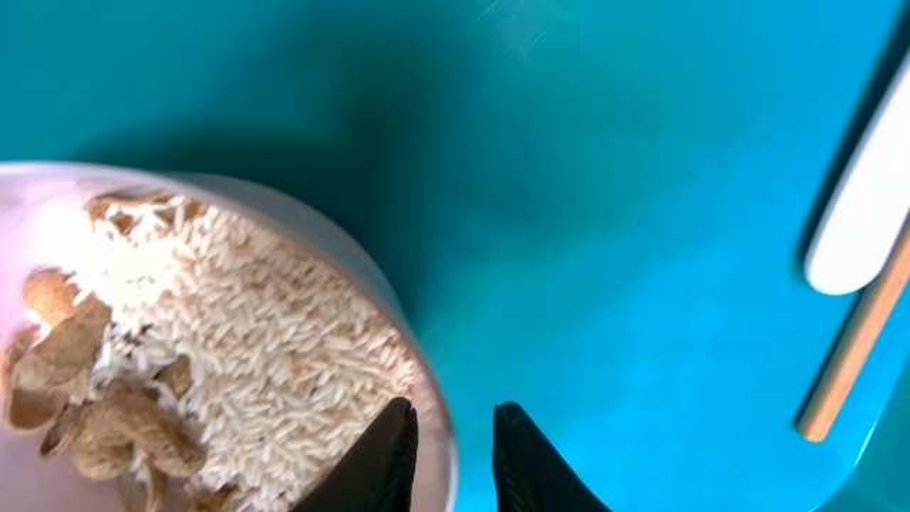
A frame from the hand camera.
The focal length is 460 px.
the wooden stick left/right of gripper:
Right.
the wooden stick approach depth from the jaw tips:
5 centimetres.
